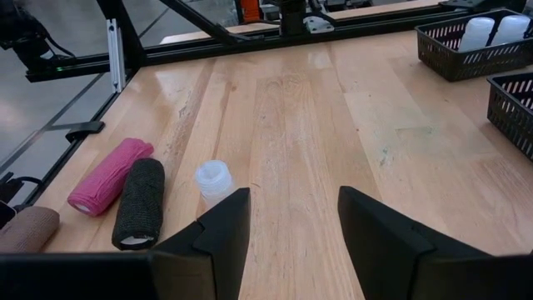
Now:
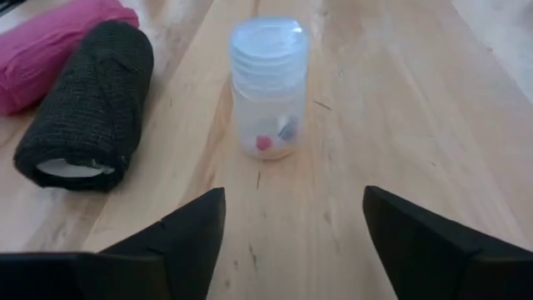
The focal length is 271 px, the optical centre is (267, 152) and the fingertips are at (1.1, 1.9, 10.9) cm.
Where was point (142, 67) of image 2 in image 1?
[160, 182]
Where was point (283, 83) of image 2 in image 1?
[220, 190]
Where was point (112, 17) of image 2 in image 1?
[141, 151]
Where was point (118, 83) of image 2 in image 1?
[150, 195]
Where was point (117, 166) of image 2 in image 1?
[155, 236]
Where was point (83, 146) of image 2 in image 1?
[140, 229]
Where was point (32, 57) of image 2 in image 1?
[107, 185]
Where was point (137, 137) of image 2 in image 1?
[161, 220]
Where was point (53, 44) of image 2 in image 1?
[115, 176]
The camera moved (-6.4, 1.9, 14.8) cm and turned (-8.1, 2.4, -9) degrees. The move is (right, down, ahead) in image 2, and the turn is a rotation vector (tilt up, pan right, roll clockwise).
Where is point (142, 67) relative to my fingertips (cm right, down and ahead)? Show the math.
Same point in image 1: (160, 182)
Lens distortion: small
Corrected for the turn = (160, 182) rotated by (8.1, -2.4, 9) degrees = (146, 126)
Disparity in y = 126 - 67 = 59 px
Pixels from centre = 126 - 152 = -26 px
Depth = (focal length * move down - pixels from centre * move ahead) / disparity = (271 * 1.9 - (-26) * 14.8) / 59 = (514.9 - (-384.8)) / 59 = 899.7 / 59 = 15.2 cm
Right of the camera = (x - centre x) * depth / focal length = (142 - 267) * 15.2 / 271 = -7.0 cm
Down from the camera = (y - centre y) * depth / focal length = (67 - 152) * 15.2 / 271 = -4.8 cm
From the fingertips = (right, down, depth) - fingertips = (-7.0, -4.8, 15.2) - (1.1, 1.9, 10.9) = (-8.1, -6.7, 4.3) cm
If I closed now, would that point be between the fingertips? no
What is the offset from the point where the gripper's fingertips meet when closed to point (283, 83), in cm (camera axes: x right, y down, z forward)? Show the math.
Same point in image 1: (220, 190)
Lens distortion: small
Corrected for the turn = (220, 190) rotated by (8.1, -2.4, 9) degrees = (206, 143)
Disparity in x = 206 - 283 = -77 px
Pixels from centre = 206 - 267 = -61 px
Depth = (focal length * move right - pixels from centre * move ahead) / disparity = (271 * (-6.4) - (-61) * 14.8) / (-77) = (-1734.4 - (-902.8)) / (-77) = -831.6 / (-77) = 10.8 cm
Right of the camera = (x - centre x) * depth / focal length = (283 - 267) * 10.8 / 271 = 0.6 cm
Down from the camera = (y - centre y) * depth / focal length = (83 - 152) * 10.8 / 271 = -2.7 cm
From the fingertips = (right, down, depth) - fingertips = (0.6, -2.7, 10.8) - (1.1, 1.9, 10.9) = (-0.5, -4.6, -0.1) cm
If I closed now, would that point be between the fingertips? no
